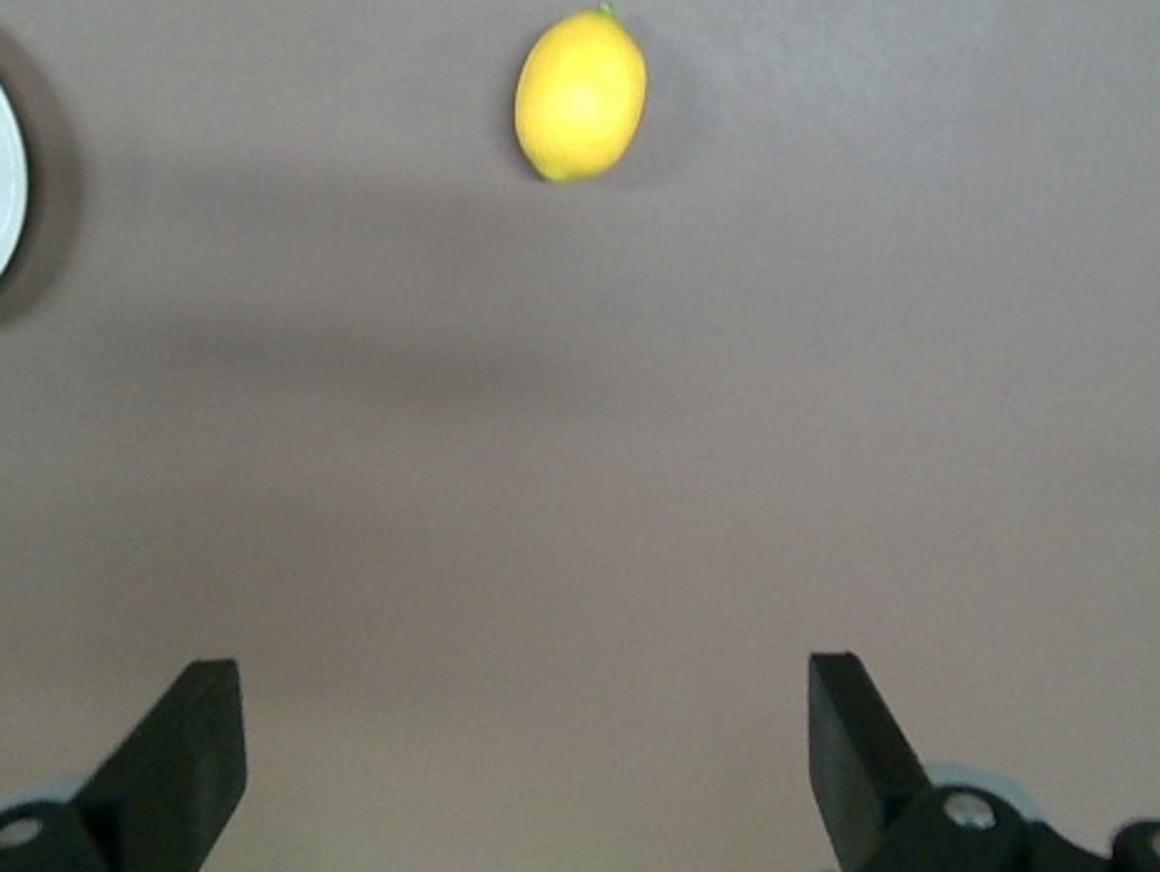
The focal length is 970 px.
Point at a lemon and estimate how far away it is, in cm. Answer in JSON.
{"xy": [581, 83], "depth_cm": 47.9}
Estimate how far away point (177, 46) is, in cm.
52.9
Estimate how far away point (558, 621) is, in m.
0.608
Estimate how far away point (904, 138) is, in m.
0.538
